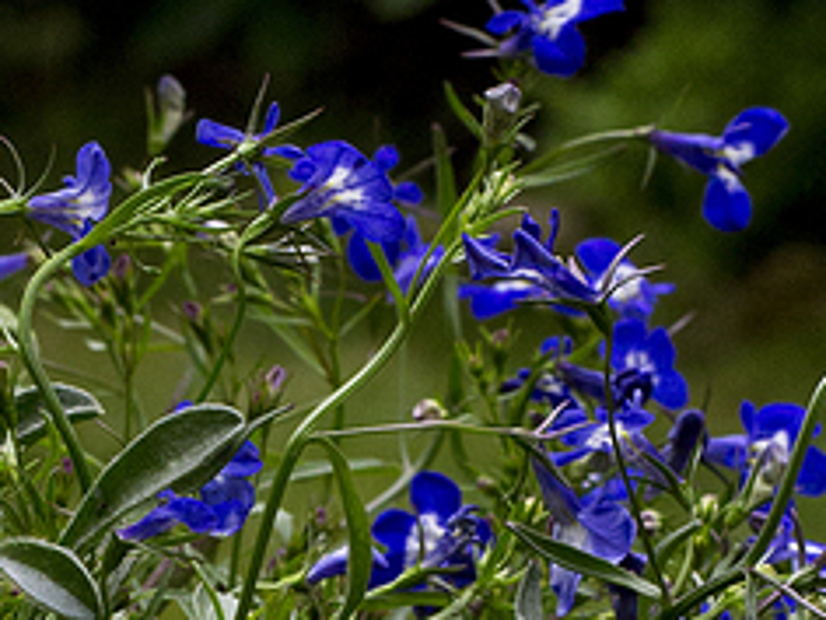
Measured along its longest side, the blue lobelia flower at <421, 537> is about 23 mm.
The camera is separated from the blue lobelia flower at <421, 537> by 390 mm.
